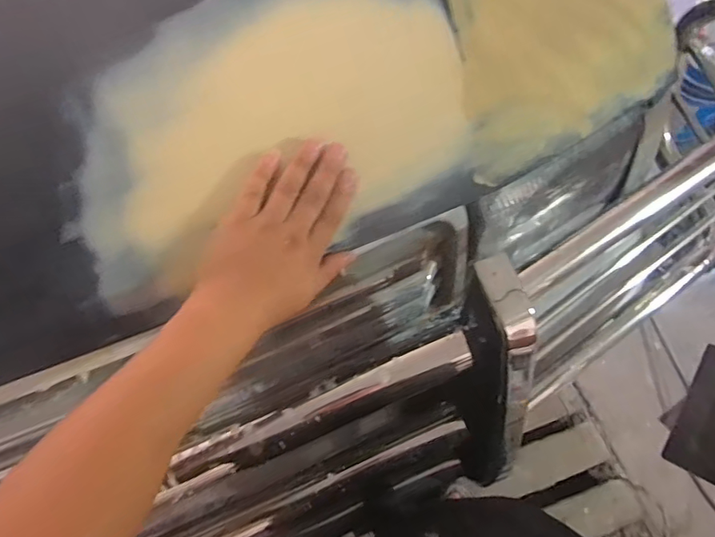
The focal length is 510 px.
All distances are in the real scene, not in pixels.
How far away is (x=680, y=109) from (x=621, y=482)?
3.583 ft

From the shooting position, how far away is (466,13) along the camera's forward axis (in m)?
0.48

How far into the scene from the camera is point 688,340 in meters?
1.58

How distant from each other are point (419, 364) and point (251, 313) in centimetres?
17.4

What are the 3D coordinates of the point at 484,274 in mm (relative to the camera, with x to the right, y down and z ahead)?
(113, 5, 449)

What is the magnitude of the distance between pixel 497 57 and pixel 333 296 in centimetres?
29.1

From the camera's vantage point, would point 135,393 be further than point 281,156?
No

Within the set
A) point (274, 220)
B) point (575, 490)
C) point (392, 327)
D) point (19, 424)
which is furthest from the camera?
point (575, 490)

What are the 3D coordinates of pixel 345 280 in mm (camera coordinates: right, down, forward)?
(-13, 13, 554)

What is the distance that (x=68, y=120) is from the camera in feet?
1.39

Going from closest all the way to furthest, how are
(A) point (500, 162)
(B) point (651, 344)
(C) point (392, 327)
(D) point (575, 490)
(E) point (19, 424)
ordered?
(A) point (500, 162) → (E) point (19, 424) → (C) point (392, 327) → (D) point (575, 490) → (B) point (651, 344)

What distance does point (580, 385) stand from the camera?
152.1 centimetres

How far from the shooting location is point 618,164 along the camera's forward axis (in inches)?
25.69

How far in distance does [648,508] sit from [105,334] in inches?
59.89

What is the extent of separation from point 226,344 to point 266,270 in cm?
6.2

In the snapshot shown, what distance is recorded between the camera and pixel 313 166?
1.359ft

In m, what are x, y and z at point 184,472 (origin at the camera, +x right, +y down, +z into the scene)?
(-0.149, 0.175, 0.443)

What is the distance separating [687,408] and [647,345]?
124.5 cm

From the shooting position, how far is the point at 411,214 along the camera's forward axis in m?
0.46

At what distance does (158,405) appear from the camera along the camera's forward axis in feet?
1.16

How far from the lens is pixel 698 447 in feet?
1.59

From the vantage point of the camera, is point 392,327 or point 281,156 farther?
point 392,327

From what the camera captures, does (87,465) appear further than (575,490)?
No
